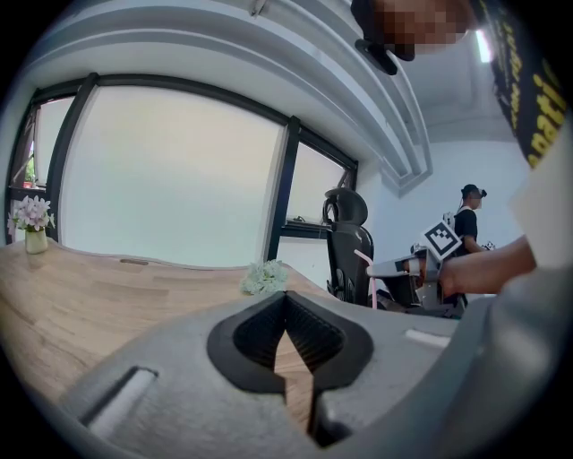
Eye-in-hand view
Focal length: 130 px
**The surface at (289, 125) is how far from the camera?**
35.3in

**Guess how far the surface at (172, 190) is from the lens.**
25.4in

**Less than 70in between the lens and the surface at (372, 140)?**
yes

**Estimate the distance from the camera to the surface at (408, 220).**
65.6in

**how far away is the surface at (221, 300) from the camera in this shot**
12.7in

